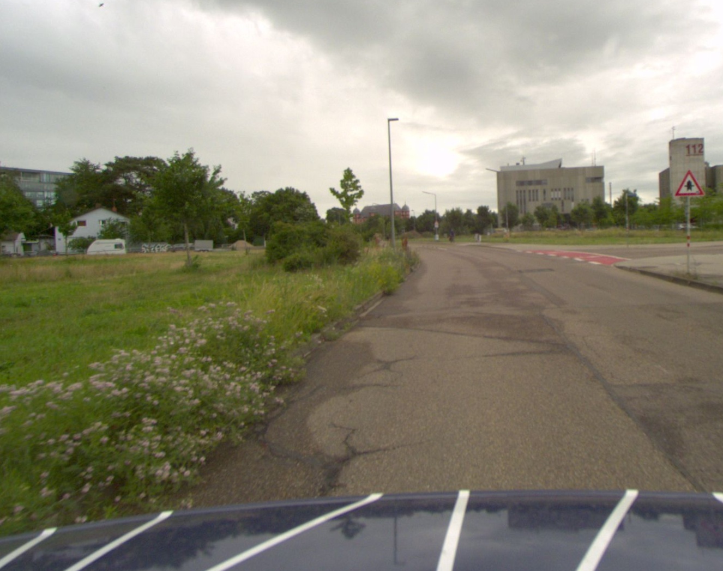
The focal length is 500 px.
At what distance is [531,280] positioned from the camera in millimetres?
16743

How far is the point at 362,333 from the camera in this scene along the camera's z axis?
29.6ft

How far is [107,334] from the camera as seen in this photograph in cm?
881

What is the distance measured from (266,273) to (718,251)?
26.2 m

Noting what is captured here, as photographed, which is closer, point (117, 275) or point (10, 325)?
point (10, 325)

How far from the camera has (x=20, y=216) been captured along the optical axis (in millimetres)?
42474

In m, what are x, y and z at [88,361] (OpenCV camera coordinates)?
(-3.24, 0.90, 7.15)

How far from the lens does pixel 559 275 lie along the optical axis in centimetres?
1767

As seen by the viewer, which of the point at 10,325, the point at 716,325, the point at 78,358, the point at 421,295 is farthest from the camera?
the point at 421,295

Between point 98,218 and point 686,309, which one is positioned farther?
point 98,218

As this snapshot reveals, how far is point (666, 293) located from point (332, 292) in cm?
833

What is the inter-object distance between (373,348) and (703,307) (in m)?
7.11

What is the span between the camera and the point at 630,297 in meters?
11.2

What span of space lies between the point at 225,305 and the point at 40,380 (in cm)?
539

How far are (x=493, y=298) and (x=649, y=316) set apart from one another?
4514mm

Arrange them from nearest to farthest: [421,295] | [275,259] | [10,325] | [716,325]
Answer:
[716,325]
[10,325]
[421,295]
[275,259]

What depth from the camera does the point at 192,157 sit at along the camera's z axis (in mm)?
23188

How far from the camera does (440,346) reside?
7359 mm

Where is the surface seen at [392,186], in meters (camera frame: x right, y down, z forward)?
(1.97, -5.62, 27.97)

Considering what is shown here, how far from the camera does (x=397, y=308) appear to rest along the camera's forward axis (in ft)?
38.8

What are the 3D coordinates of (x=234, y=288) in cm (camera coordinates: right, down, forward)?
(-360, 3, 1639)

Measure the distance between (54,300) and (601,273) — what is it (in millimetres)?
16866
